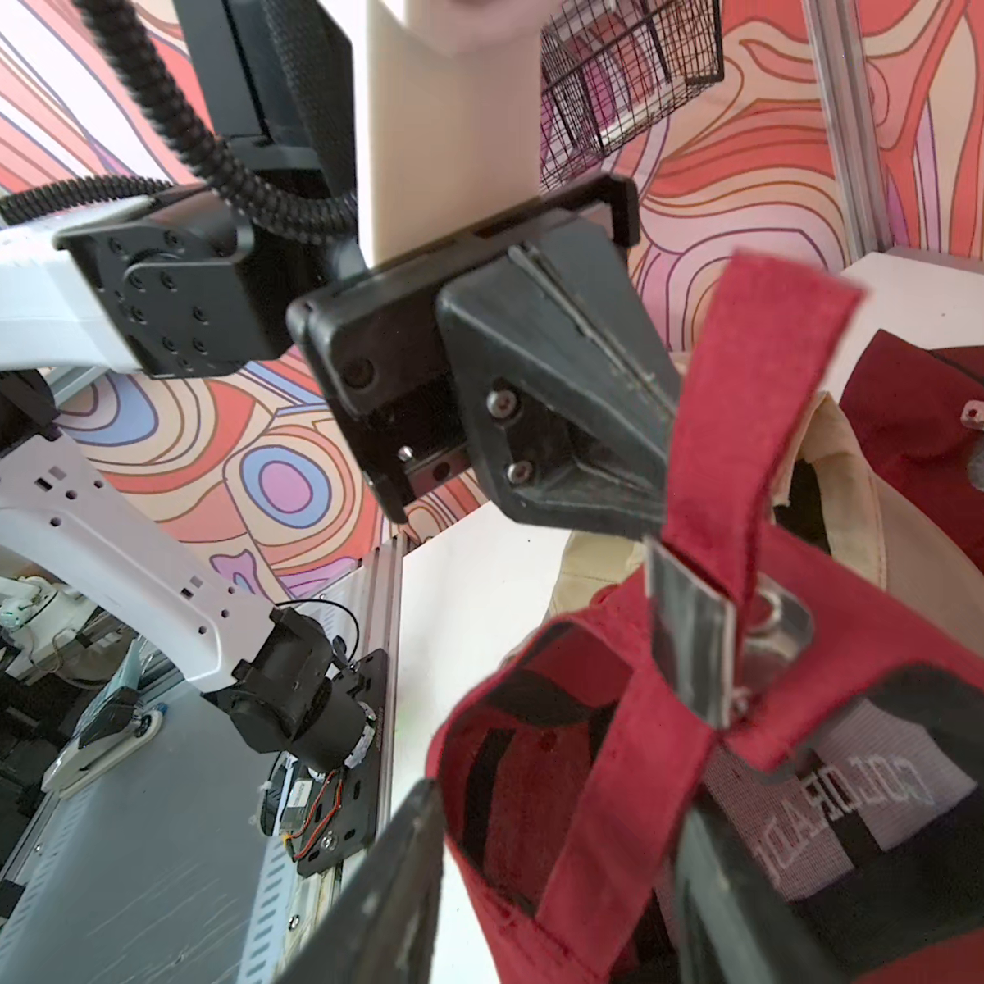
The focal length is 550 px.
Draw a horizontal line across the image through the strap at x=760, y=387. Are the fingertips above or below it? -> below
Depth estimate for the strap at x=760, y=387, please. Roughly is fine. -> around 6 cm
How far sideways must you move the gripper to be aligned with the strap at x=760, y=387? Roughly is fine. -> 2 cm right
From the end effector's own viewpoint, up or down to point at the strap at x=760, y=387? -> up
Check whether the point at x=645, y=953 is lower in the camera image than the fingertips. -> yes
